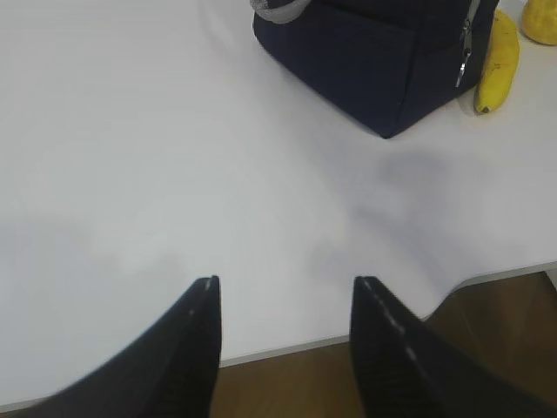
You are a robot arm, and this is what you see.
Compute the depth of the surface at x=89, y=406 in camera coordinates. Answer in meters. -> 0.063
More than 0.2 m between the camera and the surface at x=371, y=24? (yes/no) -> yes
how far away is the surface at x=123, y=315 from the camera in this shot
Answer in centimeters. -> 26.3
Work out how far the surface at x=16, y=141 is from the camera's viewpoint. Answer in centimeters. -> 34.8
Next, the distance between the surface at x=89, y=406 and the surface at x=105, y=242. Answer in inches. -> 9.7
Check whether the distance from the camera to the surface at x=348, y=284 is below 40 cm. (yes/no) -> yes
